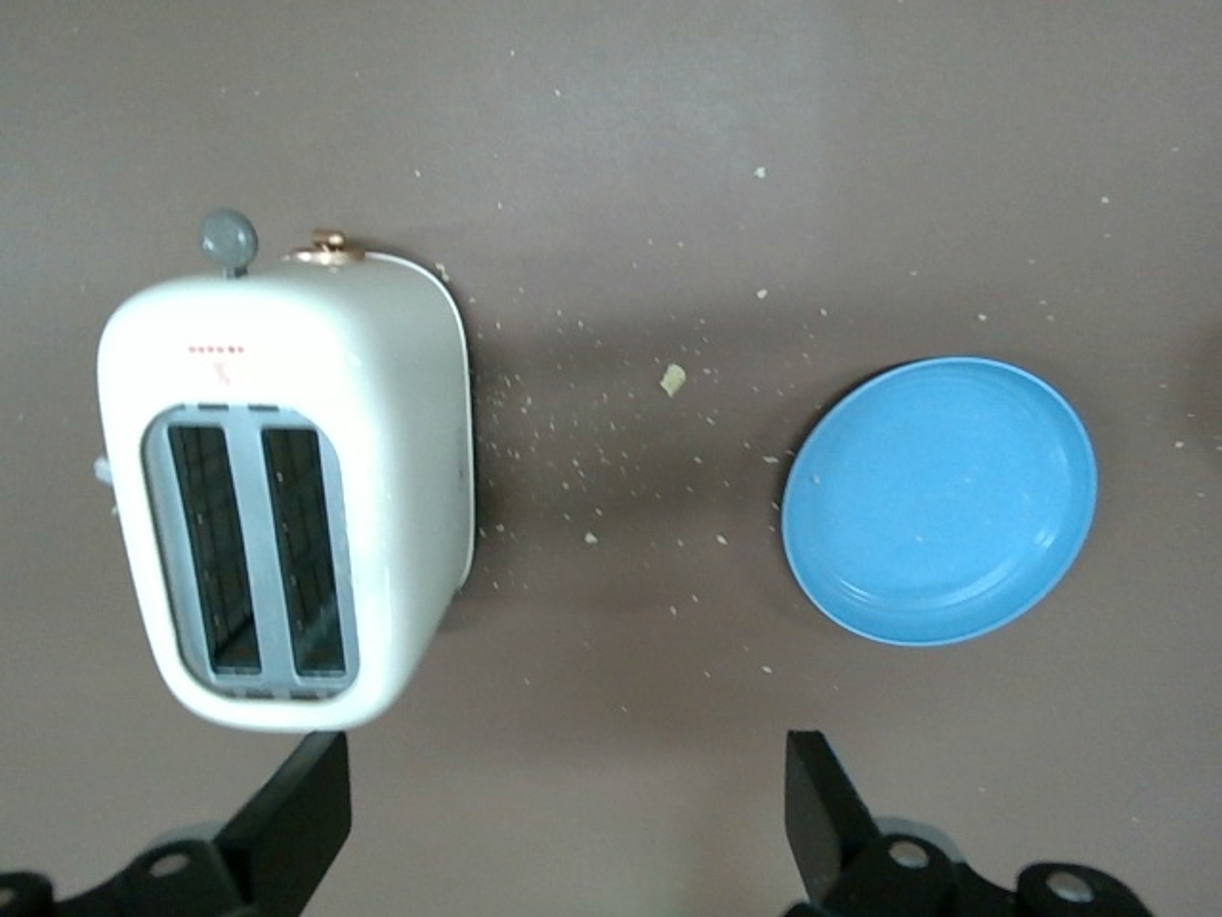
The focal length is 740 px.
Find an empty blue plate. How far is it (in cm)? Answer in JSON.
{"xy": [940, 501], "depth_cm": 48.6}
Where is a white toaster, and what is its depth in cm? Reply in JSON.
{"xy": [287, 507], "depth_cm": 34.5}
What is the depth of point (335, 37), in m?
0.41
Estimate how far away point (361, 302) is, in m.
0.33
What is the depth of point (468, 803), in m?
0.58
